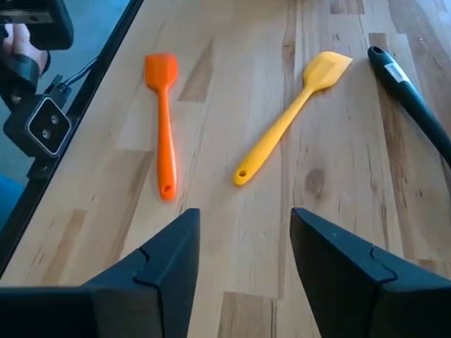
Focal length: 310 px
Prompt: An arrow in the image starts at the orange spatula seen at (162,65) and ends at the yellow handle seen at (256,158). Ignoring vertical movement, which way does it point, left or right?
(1) left
(2) right
Response: (2) right

Prompt: Sliding the yellow handle seen at (256,158) straight sideways in the image until it meets the orange spatula seen at (162,65), which direction would it travel: right or left?
(1) right
(2) left
Response: (2) left

Prompt: If this photo were rotated 180 degrees, which would then sit nearer the bottom edge, the orange spatula seen at (162,65) or the yellow handle seen at (256,158)?
(1) the orange spatula
(2) the yellow handle
Response: (1) the orange spatula

